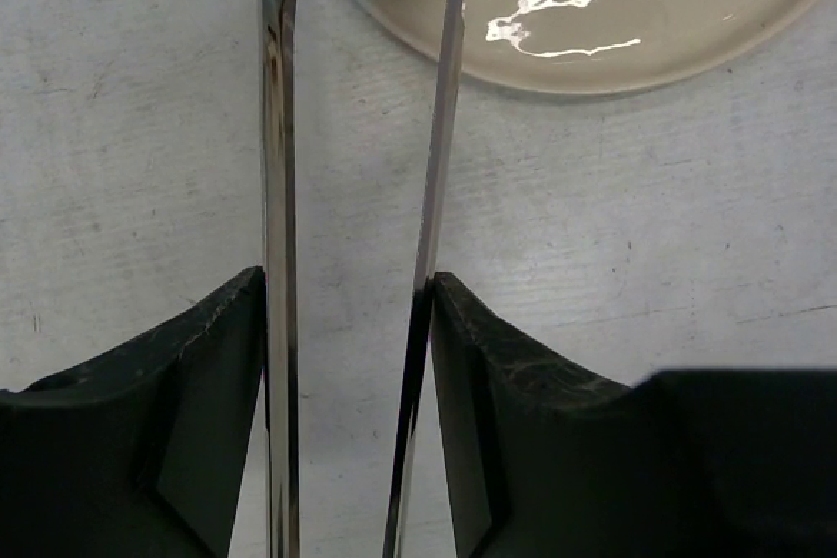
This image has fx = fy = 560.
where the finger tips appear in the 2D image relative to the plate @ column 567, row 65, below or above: Below.
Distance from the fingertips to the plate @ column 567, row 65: 11 centimetres.
